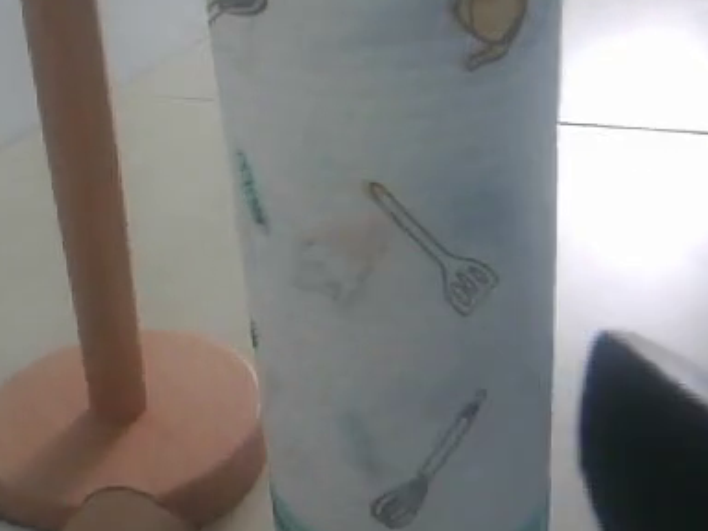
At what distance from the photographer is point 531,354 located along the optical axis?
0.229m

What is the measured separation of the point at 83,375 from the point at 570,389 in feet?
0.745

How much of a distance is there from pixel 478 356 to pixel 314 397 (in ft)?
0.137

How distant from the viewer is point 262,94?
19.2cm

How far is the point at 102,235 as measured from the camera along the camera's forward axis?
0.341 metres

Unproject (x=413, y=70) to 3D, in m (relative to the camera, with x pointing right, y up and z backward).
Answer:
(0.012, 0.039, -0.179)

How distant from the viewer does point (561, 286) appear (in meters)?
0.522

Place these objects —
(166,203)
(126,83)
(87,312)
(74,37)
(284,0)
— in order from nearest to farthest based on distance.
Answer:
(284,0)
(74,37)
(87,312)
(166,203)
(126,83)

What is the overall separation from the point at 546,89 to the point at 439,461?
3.70 inches

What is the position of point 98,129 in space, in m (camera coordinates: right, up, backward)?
(-0.093, 0.049, -0.322)

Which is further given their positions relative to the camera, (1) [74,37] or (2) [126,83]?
(2) [126,83]

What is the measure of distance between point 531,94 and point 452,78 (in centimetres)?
2.2

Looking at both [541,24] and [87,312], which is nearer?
[541,24]

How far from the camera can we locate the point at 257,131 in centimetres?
19.8

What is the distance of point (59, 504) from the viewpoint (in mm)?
350

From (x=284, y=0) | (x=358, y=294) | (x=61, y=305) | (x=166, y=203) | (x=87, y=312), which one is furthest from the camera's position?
(x=166, y=203)

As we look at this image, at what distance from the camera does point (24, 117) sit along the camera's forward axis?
76.8 cm

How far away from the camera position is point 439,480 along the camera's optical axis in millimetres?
234

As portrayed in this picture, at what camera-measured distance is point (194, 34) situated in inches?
39.93

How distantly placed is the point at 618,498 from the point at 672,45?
2.916ft

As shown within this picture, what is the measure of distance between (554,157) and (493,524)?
0.319ft

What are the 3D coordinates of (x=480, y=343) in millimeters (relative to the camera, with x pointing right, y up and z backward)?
(29, -18, -216)

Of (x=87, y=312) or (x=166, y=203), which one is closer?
(x=87, y=312)
